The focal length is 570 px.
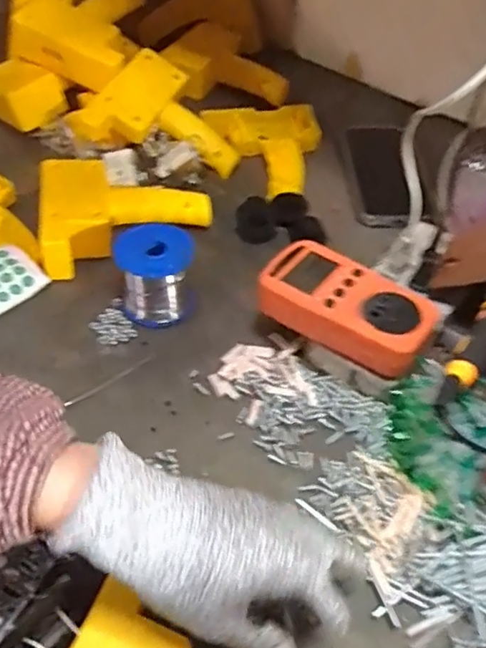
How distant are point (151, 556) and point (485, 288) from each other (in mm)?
331

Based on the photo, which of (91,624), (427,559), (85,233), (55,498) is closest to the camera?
(55,498)

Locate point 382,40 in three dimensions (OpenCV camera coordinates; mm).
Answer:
(187, -379, 832)

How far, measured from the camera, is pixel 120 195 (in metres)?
0.55

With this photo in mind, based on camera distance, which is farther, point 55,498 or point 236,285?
point 236,285

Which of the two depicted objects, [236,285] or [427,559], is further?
[236,285]

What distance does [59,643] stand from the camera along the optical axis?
31.6 centimetres

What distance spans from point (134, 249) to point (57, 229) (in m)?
0.09

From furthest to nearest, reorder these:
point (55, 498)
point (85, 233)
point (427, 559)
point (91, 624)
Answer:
point (85, 233)
point (427, 559)
point (91, 624)
point (55, 498)

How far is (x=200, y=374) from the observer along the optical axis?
45.1 centimetres

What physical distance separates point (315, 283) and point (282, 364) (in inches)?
2.69

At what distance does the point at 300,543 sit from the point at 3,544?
13.7cm

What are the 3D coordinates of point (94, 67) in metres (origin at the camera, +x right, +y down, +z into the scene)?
(-0.161, -0.270, 0.636)

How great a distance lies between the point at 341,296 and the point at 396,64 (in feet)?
1.85

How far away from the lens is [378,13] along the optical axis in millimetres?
803

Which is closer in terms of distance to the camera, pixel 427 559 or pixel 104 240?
pixel 427 559

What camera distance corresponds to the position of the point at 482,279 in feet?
1.47

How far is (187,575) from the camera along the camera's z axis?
24.0 centimetres

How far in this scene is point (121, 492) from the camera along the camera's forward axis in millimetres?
244

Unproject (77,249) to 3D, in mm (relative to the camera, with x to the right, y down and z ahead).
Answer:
(-151, -65, 520)

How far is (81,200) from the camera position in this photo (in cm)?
52.6

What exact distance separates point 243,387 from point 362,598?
6.89 inches

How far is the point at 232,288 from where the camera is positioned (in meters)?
0.51
